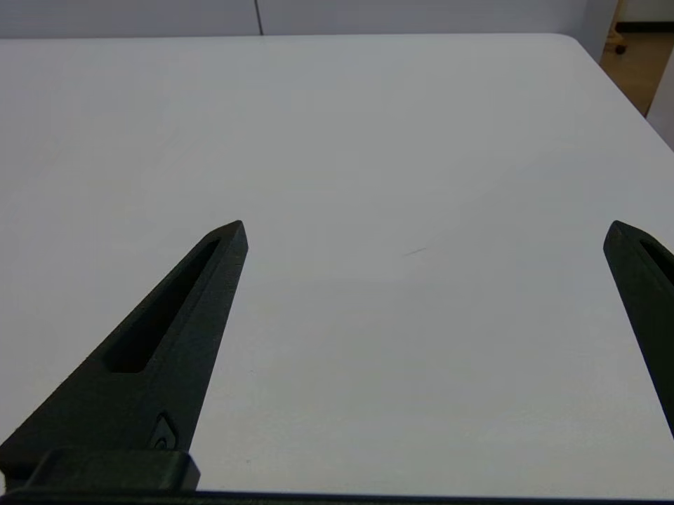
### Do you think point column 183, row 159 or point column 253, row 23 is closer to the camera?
point column 183, row 159

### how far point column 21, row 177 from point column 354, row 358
approx. 370 mm

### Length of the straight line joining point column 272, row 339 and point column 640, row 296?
approx. 220 mm

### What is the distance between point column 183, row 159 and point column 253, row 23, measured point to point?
approx. 315 mm

